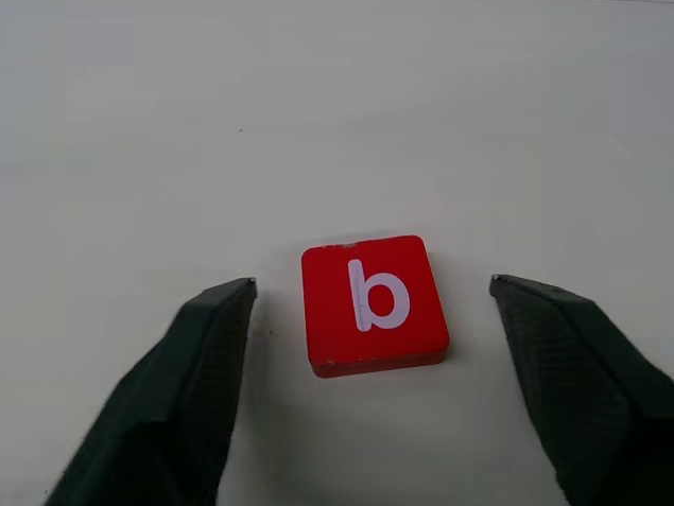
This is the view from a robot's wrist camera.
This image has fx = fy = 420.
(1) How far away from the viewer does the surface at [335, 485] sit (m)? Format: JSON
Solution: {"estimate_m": 0.091}
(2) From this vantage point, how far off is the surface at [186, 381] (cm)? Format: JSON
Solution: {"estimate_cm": 6.0}
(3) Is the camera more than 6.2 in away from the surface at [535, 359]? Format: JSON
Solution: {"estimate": false}
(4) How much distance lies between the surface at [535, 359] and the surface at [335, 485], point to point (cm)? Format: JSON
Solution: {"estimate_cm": 5.0}
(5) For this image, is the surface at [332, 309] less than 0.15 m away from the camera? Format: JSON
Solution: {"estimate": true}
